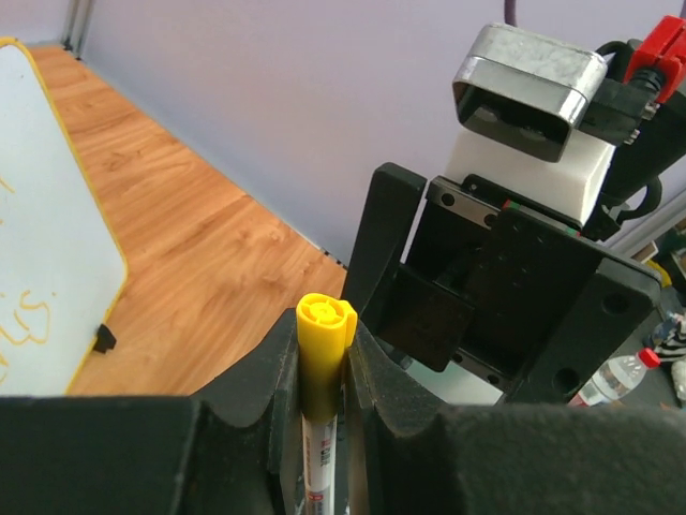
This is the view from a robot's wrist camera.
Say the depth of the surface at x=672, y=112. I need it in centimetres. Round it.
Roughly 19cm from the viewpoint.
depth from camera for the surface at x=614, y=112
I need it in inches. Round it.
Close to 6in.
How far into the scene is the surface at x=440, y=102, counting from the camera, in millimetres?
About 754mm.
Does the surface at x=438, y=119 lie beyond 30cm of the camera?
Yes
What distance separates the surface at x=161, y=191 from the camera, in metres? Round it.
Approximately 0.73m.
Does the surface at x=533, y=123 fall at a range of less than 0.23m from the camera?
Yes
